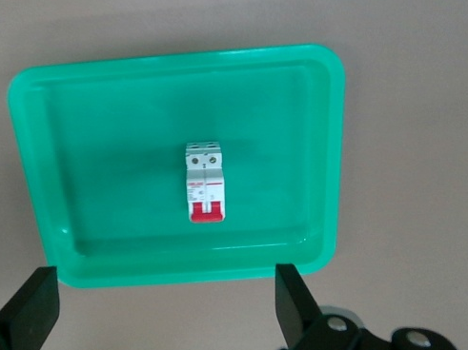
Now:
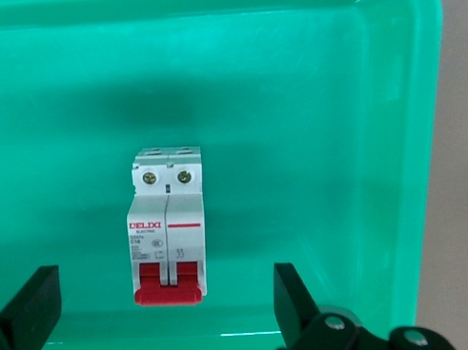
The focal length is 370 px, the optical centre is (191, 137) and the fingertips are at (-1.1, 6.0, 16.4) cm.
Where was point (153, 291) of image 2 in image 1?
[199, 215]
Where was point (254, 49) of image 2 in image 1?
[248, 89]
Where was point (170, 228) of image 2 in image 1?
[207, 185]
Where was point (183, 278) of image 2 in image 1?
[214, 208]
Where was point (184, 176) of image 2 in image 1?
[212, 159]
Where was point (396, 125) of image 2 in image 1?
[324, 129]
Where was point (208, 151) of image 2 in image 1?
[223, 144]
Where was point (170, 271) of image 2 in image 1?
[207, 206]
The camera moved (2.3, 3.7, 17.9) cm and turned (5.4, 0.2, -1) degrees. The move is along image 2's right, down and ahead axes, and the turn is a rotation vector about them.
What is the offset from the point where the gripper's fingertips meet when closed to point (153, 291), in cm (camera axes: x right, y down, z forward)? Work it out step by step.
Match in image 1: (199, 215)
Lens distortion: small
Corrected for the turn = (199, 215) rotated by (-5.4, -0.2, 1) degrees = (196, 252)
Disparity in x = 196 - 153 = 43 px
Pixels from centre = 196 - 191 = 5 px
Depth = (focal length × move right - pixels from centre × move ahead) / disparity = (370 × 2.3 - 5 × 17.9) / 43 = (851 - 89.5) / 43 = 761.5 / 43 = 17.7 cm
Right of the camera = (x - centre x) × depth / focal length = (153 - 191) × 17.7 / 370 = -1.8 cm
Down from the camera = (y - centre y) × depth / focal length = (291 - 137) × 17.7 / 370 = 7.4 cm
Offset = (right, down, depth) - fingertips = (-1.8, 7.4, 17.7) - (-1.1, 6.0, 16.4) = (-0.7, 1.4, 1.3) cm
Between the fingers? maybe
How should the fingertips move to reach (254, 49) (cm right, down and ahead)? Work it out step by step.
Match in image 1: (248, 89)
Lens distortion: small
Corrected for the turn = (248, 89) rotated by (-5.4, -0.2, 1) degrees = (247, 125)
Disparity in y = 125 - 49 = 76 px
Pixels from centre = 125 - 137 = -12 px
Depth = (focal length × move down - pixels from centre × move ahead) / disparity = (370 × 3.7 - (-12) × 17.9) / 76 = (1369 - (-214.8)) / 76 = 1583.8 / 76 = 20.8 cm
Right of the camera = (x - centre x) × depth / focal length = (254 - 191) × 20.8 / 370 = 3.5 cm
Down from the camera = (y - centre y) × depth / focal length = (49 - 137) × 20.8 / 370 = -4.9 cm
Offset = (right, down, depth) - fingertips = (3.5, -4.9, 20.8) - (-1.1, 6.0, 16.4) = (4.6, -10.9, 4.4) cm
Between the fingers? no
